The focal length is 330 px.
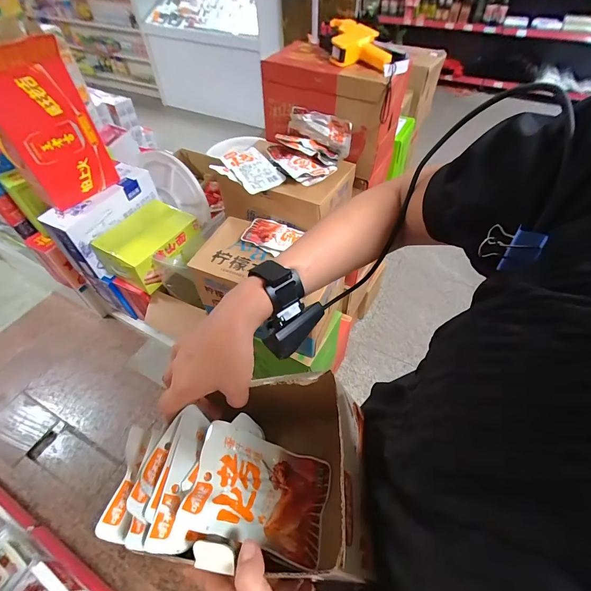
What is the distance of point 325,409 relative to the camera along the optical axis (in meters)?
0.420

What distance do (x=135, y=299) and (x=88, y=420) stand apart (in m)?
0.632

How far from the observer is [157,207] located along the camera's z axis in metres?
1.083

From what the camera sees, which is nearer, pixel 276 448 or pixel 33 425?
pixel 276 448

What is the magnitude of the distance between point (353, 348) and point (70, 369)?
1.268 m

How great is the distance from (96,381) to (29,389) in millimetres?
251

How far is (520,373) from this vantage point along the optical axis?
0.157 meters

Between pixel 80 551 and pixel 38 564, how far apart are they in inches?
6.31

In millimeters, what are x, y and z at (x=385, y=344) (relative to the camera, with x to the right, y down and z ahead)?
(414, 222, 1498)

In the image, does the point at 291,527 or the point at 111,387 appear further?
the point at 111,387

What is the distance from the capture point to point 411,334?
1.519 meters

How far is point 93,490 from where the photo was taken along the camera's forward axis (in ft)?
3.835

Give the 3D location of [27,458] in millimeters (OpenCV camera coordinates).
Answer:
(-1001, 608, 1235)

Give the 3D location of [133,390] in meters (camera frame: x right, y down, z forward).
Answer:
(-0.690, 0.404, 1.408)

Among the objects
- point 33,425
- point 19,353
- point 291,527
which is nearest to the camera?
point 291,527

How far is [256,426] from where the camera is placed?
360mm

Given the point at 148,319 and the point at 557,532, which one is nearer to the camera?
the point at 557,532

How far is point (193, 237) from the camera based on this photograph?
41.65 inches

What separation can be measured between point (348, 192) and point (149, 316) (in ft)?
2.377

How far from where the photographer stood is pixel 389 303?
1.592 meters

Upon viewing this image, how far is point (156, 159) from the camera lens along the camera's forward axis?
3.787 feet

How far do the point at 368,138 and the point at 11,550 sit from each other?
1.421 metres

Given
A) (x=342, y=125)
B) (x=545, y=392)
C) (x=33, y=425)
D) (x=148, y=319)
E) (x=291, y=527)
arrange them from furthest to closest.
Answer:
1. (x=33, y=425)
2. (x=148, y=319)
3. (x=342, y=125)
4. (x=291, y=527)
5. (x=545, y=392)
